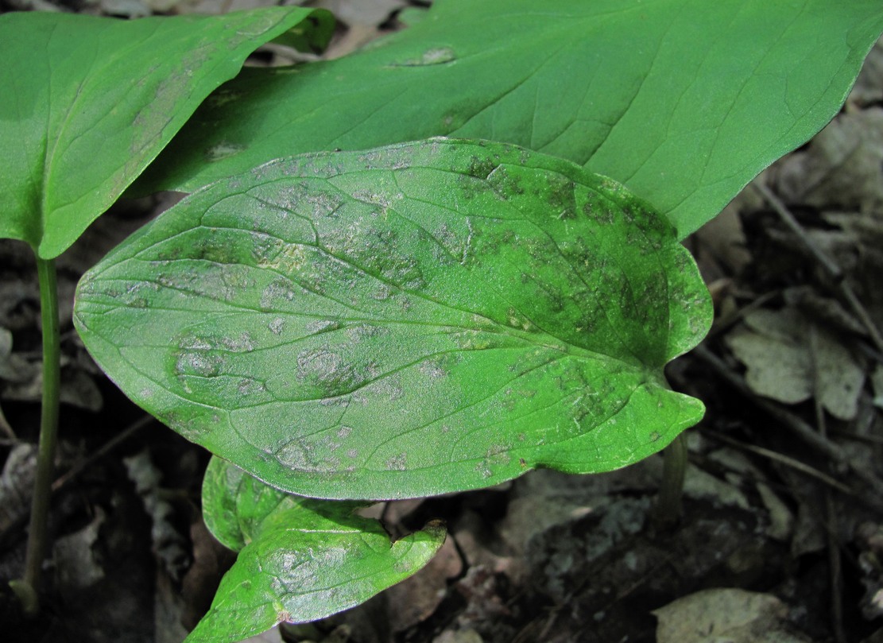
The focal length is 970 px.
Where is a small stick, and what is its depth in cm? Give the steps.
Position in the image: (782, 461)
Edge pixels: (702, 428), (855, 493)
Span in pixels = √((855 − 702)² + (493 − 428)²) = 166 px
Physical span ≈ 3.0 cm
Distance from the camera = focal length × physical span ÷ span in pixels = 970 × 3.0 ÷ 166 = 17.5 cm
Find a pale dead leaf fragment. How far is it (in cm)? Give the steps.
Position in the image: (796, 362)
Edge pixels: (737, 330), (858, 395)
Span in pixels = √((858 − 737)² + (395 − 330)²) = 137 px
Physical span ≈ 2.7 cm
Distance from the camera = focal length × physical span ÷ span in pixels = 970 × 2.7 ÷ 137 = 19.1 cm
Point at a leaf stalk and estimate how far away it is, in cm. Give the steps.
Position in the image: (47, 438)
Edge pixels: (31, 616), (52, 261)
Span in pixels = √((52 − 31)² + (616 − 261)²) = 356 px
Physical span ≈ 5.8 cm
Distance from the camera = focal length × physical span ÷ span in pixels = 970 × 5.8 ÷ 356 = 15.8 cm
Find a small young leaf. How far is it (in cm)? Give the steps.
Position in the image: (402, 320)
Edge pixels: (75, 316), (706, 320)
Span in pixels = √((706 − 75)² + (320 − 316)²) = 631 px
Physical span ≈ 8.6 cm
Distance from the camera = focal length × physical span ÷ span in pixels = 970 × 8.6 ÷ 631 = 13.2 cm
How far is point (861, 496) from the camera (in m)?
0.17
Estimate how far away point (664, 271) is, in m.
0.14
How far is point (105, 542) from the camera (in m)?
0.17
